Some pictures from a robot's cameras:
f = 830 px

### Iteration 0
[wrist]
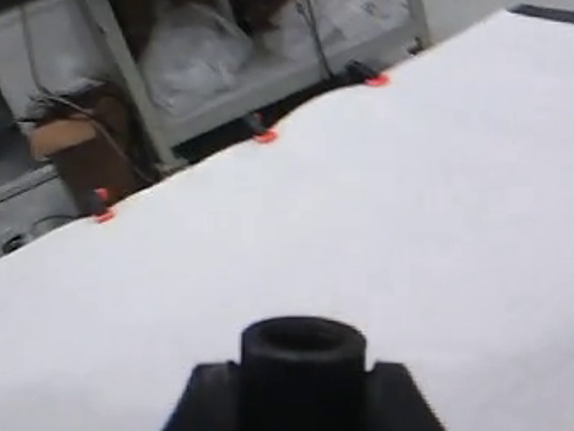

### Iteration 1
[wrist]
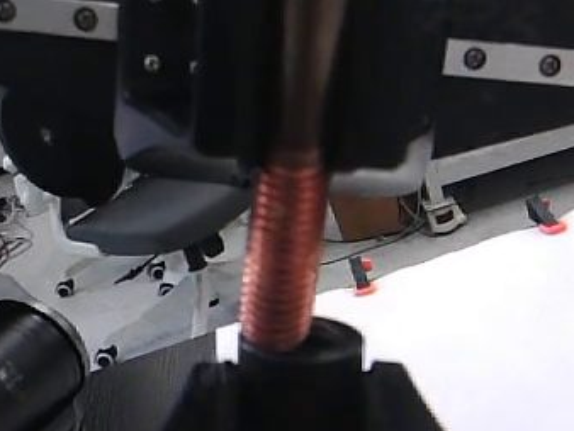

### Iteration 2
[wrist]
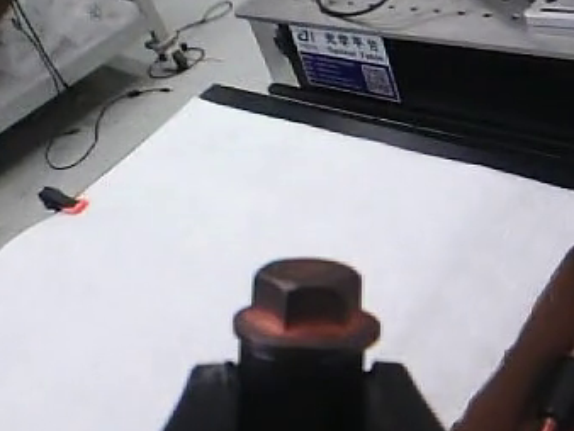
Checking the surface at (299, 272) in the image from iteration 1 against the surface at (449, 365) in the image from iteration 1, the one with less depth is the surface at (299, 272) in the image from iteration 1.
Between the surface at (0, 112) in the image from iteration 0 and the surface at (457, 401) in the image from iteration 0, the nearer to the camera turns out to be the surface at (457, 401) in the image from iteration 0.
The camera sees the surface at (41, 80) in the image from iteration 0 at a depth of 296 cm.
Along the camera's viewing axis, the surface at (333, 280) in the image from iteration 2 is 10 cm out.
